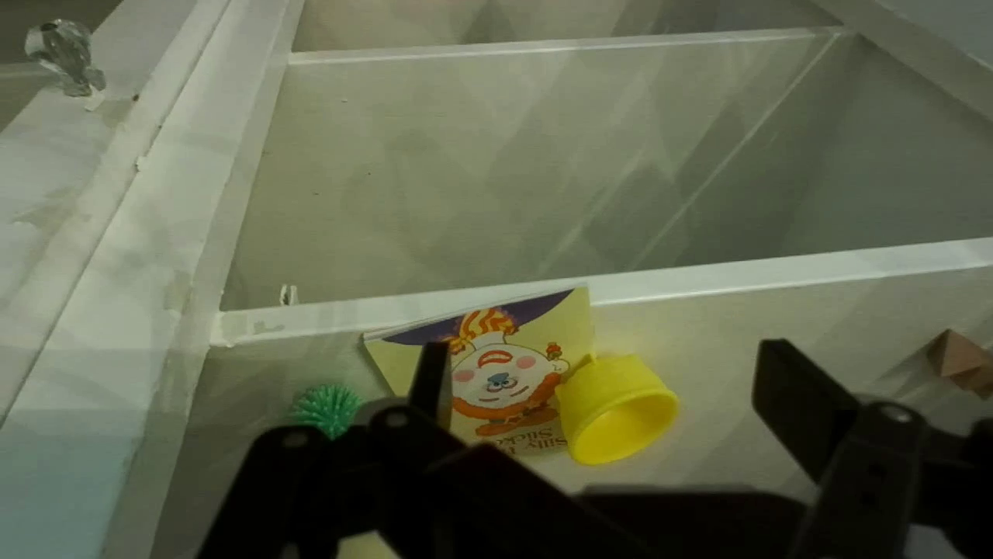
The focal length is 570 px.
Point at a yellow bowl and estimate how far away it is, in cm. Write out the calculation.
Position in the image: (617, 407)
Opposite edges: (568, 447), (653, 371)
Apparent size = sqrt((653 - 568)^2 + (447 - 371)^2) = 114 px
Real size: about 5.5 cm
Distance from the camera = focal length * real size / apparent size = 570 * 5.5 / 114 = 27.5 cm
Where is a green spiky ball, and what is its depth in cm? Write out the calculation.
Position in the image: (327, 407)
Opposite edges: (297, 396), (354, 418)
Apparent size = sqrt((354 - 297)^2 + (418 - 396)^2) = 61 px
Real size: about 2.9 cm
Distance from the camera = focal length * real size / apparent size = 570 * 2.9 / 61 = 27.1 cm
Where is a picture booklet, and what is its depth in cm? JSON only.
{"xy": [503, 381], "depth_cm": 29.2}
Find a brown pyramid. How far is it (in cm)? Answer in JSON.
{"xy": [957, 358], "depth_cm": 32.5}
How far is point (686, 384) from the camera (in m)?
0.324
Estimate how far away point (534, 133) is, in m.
0.522
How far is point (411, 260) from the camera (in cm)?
60.9
